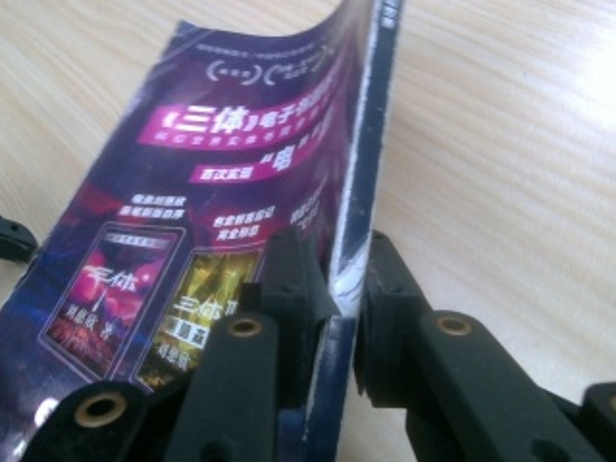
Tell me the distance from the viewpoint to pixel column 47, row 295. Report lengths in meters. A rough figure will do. about 0.17 m
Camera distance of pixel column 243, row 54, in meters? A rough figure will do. about 0.23 m
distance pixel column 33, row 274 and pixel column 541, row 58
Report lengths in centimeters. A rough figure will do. about 26 cm
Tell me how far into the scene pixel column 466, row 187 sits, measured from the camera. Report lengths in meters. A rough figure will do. about 0.18 m
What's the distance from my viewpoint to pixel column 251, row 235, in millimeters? about 172 mm
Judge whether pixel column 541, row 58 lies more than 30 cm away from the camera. no
